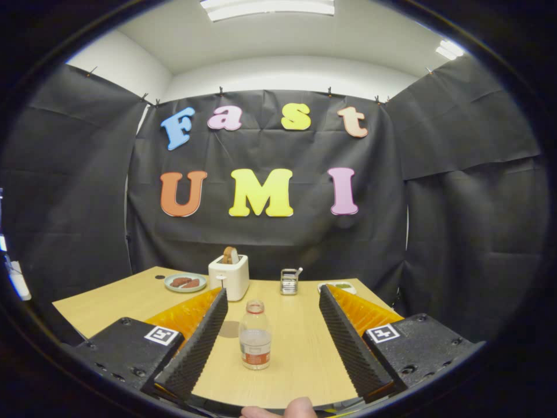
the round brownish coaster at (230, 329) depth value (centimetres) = 42
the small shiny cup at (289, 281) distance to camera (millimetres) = 705
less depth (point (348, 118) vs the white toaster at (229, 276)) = white toaster at (229, 276)
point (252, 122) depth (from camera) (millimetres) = 1106
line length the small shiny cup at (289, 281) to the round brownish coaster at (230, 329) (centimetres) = 34
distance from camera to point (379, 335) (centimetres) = 6
